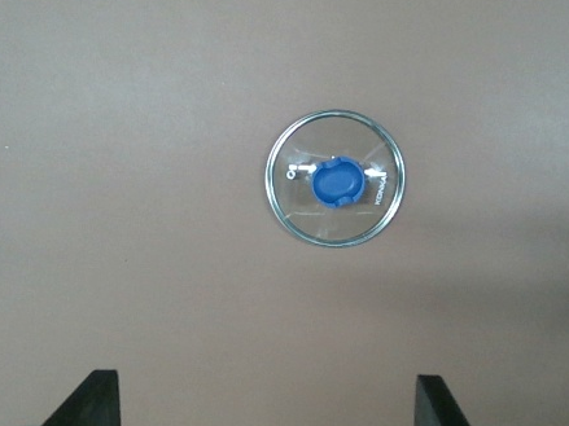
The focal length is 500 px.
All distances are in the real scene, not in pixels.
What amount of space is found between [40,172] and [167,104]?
0.186 m

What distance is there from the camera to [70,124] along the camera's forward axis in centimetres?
63.5

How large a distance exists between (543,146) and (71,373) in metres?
0.681

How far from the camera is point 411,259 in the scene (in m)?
0.640

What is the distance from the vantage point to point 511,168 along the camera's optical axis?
620mm

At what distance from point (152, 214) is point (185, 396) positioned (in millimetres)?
250

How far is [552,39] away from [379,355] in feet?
1.481

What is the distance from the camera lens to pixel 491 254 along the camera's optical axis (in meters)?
0.635

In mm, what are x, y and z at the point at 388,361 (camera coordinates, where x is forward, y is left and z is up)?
(658, -137, -197)

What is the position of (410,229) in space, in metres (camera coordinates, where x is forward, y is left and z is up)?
(0.635, -0.160, -0.021)

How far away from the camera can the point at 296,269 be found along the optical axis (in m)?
0.648

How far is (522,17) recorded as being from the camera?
0.596 metres

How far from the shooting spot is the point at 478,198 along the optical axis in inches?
24.65

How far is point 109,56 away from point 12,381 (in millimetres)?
451

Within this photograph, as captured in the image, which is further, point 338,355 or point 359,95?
point 338,355

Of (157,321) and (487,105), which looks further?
(157,321)

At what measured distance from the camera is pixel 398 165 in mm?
623

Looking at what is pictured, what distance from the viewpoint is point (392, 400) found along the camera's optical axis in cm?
66.5

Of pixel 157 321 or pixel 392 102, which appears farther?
pixel 157 321

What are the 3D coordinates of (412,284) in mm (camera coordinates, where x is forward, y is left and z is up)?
(644, -166, -92)

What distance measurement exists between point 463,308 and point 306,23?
411 mm
